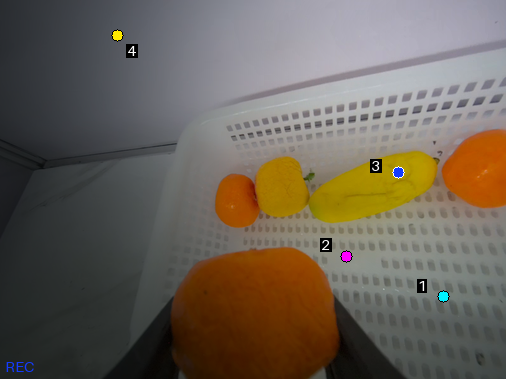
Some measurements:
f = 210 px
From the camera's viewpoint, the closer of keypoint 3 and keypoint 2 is keypoint 3.
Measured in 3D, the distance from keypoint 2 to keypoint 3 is 95mm.
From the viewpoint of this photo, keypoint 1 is 195mm away.
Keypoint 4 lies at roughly 236mm from the camera.
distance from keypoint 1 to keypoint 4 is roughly 414mm
